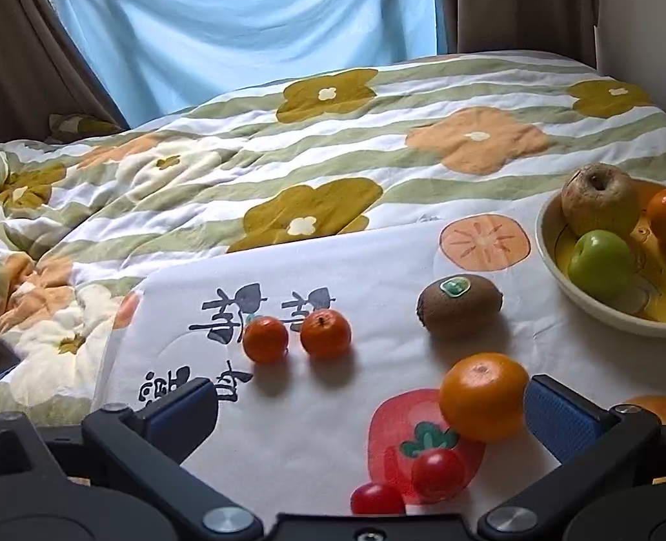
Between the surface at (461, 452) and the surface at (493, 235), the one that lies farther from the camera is the surface at (493, 235).
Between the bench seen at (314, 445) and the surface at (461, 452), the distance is ten centimetres.
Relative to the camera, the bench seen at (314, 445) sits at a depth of thirty-one centimetres.
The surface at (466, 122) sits ninety-nine centimetres from the camera.
